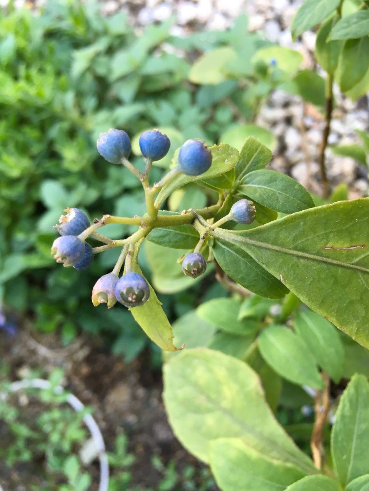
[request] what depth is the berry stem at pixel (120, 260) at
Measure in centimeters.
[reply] 12.9
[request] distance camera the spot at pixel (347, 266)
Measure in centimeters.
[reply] 13.2
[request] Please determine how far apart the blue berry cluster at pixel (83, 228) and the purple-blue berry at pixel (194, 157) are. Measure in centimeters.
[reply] 2.7
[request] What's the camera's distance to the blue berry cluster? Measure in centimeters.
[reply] 13.2
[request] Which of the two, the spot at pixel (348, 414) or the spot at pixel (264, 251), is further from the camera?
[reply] spot at pixel (348, 414)
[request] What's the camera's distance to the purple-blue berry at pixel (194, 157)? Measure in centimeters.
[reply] 12.7
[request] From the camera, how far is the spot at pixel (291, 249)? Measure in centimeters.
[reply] 13.3
